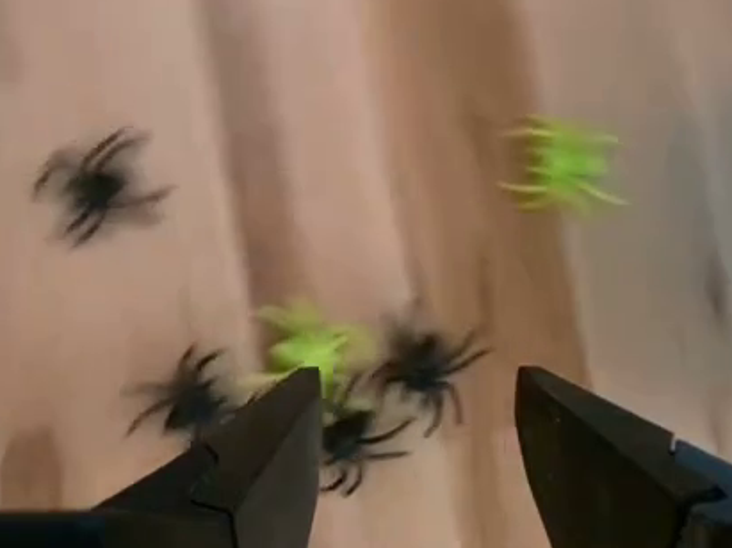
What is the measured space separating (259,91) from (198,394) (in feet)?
0.27

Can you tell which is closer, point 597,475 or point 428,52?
point 597,475

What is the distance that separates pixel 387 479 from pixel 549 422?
7.7cm

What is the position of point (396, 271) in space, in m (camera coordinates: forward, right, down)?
(0.157, 0.008, -0.001)

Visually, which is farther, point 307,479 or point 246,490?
point 307,479

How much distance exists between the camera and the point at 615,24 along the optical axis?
0.16 metres

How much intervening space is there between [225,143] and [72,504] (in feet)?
0.34

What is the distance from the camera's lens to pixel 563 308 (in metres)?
0.16

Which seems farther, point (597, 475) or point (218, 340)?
point (218, 340)

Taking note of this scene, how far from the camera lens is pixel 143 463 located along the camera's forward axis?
6.01 inches

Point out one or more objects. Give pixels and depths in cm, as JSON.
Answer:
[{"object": "lone green spider", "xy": [560, 161], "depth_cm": 16.0}]

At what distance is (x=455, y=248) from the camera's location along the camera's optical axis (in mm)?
158

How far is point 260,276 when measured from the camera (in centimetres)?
15.6

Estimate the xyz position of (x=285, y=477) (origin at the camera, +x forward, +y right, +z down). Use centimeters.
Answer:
(7.5, -1.0, 2.7)

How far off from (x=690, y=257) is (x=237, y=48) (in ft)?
0.45

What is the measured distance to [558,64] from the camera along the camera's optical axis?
6.36 inches

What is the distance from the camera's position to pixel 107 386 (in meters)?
0.15

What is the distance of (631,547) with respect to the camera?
0.07 m
